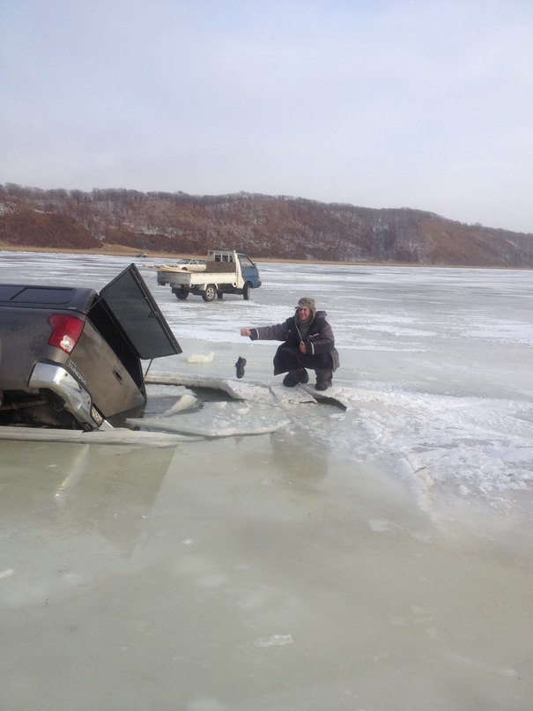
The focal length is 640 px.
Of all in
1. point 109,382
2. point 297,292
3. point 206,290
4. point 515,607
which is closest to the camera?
point 515,607

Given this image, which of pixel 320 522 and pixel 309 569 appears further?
pixel 320 522

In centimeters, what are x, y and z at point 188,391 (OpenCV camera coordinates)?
(-83, 38, 679)

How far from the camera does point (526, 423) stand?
233 inches

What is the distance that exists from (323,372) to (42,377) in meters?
3.35

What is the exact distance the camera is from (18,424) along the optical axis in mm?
4934

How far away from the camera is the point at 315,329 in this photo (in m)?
6.93

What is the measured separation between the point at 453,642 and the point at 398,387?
5.07m

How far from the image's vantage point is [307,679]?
2234 mm

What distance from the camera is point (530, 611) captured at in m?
2.77

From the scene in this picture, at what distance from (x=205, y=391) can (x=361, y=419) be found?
1.85 meters

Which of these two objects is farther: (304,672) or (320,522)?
(320,522)

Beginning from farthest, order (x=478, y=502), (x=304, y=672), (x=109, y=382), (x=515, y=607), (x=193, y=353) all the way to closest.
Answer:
(x=193, y=353), (x=109, y=382), (x=478, y=502), (x=515, y=607), (x=304, y=672)

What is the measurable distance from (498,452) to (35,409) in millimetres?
3579

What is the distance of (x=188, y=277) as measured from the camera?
19.8 meters

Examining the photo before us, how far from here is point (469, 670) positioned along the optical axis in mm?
2332

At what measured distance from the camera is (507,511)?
3.89m

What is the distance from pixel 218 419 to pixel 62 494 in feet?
6.68

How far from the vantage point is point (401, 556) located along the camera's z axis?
10.6ft

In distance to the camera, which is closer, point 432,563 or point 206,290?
point 432,563

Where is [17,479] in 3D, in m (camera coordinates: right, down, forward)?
(-1.57, 0.78, 4.05)

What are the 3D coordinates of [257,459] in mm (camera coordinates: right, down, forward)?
(-64, 759, 4699)

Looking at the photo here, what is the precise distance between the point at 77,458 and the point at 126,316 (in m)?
1.47
